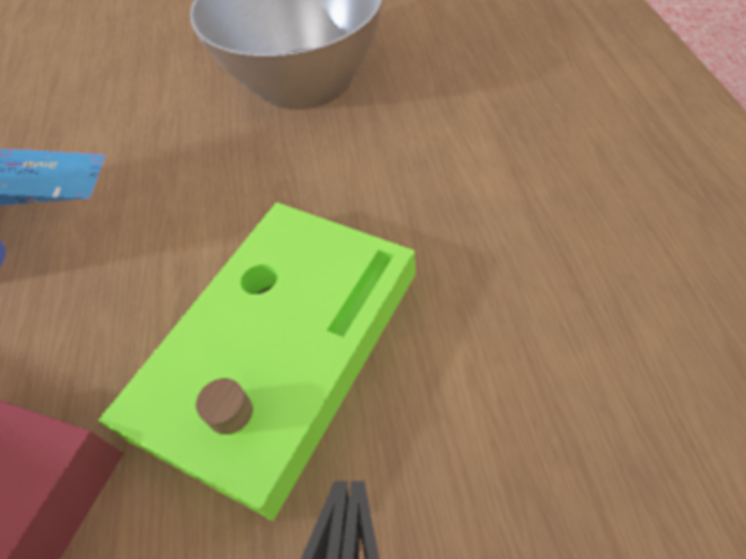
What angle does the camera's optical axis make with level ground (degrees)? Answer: 54 deg
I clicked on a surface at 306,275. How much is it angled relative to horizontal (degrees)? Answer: 0 deg
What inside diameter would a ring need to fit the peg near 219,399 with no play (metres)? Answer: 0.023 meters
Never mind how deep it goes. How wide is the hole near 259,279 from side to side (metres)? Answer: 0.022 meters
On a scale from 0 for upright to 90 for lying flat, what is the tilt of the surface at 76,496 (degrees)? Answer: 0 deg
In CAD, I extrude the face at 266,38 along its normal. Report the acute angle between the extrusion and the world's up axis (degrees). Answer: 58 deg
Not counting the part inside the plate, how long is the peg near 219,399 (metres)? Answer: 0.016 meters
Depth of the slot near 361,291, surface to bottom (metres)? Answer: 0.012 meters
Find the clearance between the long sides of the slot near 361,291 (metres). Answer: 0.011 meters
